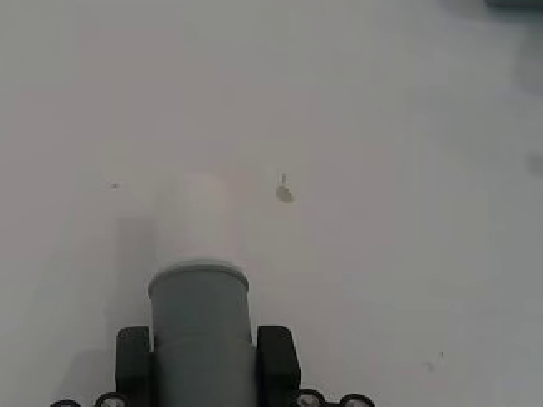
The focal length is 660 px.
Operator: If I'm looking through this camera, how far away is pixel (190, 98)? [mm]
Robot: 240 mm
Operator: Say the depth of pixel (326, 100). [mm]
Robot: 242 mm
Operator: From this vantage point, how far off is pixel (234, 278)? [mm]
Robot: 168 mm
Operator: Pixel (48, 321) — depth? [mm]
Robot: 184 mm
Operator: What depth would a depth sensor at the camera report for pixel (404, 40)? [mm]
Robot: 260 mm
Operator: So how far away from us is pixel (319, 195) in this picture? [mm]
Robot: 218 mm
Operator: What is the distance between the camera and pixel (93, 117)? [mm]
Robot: 233 mm
